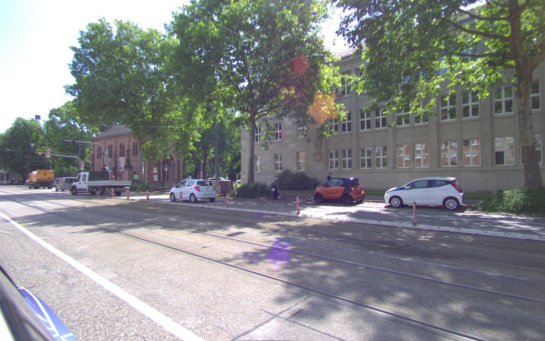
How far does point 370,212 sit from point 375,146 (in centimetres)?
1541

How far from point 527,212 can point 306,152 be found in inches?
795

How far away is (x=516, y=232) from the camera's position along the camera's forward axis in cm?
669

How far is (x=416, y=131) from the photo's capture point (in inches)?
918

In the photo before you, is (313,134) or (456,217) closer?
(456,217)

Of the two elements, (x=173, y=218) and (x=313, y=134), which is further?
(x=313, y=134)

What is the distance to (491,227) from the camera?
791 cm

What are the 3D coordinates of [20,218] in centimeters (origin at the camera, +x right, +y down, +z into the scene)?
(-1005, 192, 1151)

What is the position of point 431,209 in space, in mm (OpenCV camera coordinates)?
(7484, 1791, 13024)

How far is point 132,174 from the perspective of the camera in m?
52.1

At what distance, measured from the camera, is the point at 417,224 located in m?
7.98

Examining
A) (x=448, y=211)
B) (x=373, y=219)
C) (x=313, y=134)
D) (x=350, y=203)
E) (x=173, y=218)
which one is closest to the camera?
(x=373, y=219)

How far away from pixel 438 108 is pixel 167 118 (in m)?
32.3

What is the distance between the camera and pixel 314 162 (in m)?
29.4

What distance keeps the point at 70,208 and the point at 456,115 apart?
2672 cm

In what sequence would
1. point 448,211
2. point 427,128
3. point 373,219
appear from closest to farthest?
point 373,219 → point 448,211 → point 427,128

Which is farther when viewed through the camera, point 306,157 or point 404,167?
point 306,157

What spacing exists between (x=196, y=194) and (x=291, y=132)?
1679cm

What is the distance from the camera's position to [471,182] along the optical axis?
20429mm

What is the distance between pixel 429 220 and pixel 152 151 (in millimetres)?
40526

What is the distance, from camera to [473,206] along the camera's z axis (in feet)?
42.5

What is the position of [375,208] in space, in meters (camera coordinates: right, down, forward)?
(5.35, 1.89, 14.16)

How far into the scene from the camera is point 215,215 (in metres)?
11.3
